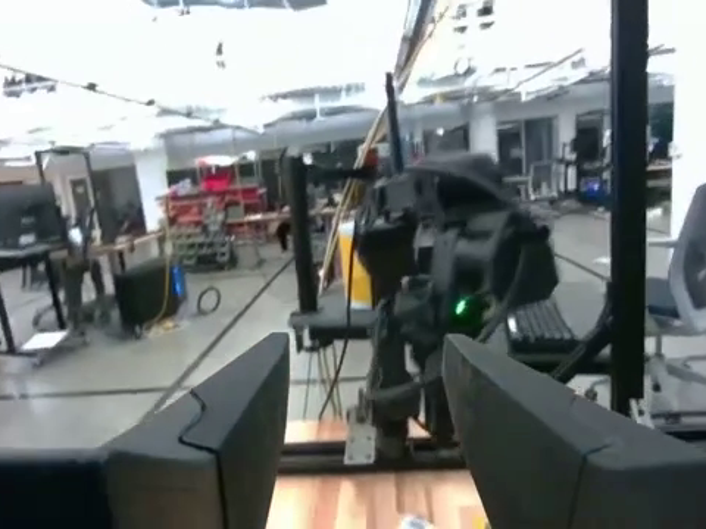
Farther one, the surface at (x=424, y=206) or the surface at (x=393, y=181)?
surface at (x=393, y=181)
Tell me the distance from the viewpoint to the surface at (x=458, y=503). Report lengths in metres.
0.70
What's the camera's distance to the surface at (x=68, y=418), in metres?
2.86
Along the viewing direction, how far away is the surface at (x=41, y=162), in metres?
4.89
Estimate the true distance between the surface at (x=171, y=150) and the surface at (x=424, y=206). Report lengths in metres.
5.46
How far into the scene is the surface at (x=441, y=103), counting from the camera, in metres?
4.87
Give the depth of the surface at (x=171, y=150) relative to the camera. Report lengths in metres.
5.33
